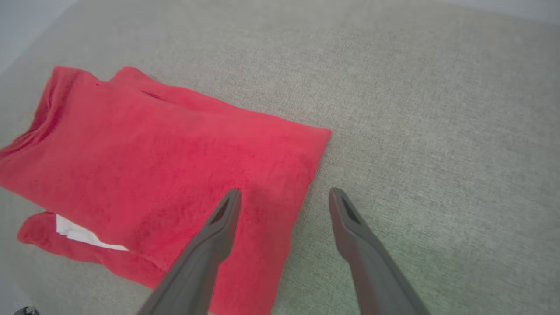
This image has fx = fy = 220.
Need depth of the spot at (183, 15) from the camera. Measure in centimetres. Roughly 30.6 centimetres from the viewpoint.
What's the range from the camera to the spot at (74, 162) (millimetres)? Close to 139 millimetres.
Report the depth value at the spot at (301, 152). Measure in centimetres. Maybe 14.9 centimetres.
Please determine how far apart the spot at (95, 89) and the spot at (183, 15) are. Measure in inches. It comes to 8.5 inches.
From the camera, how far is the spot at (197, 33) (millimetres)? 277 millimetres, roughly.
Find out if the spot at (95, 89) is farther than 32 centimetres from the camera no
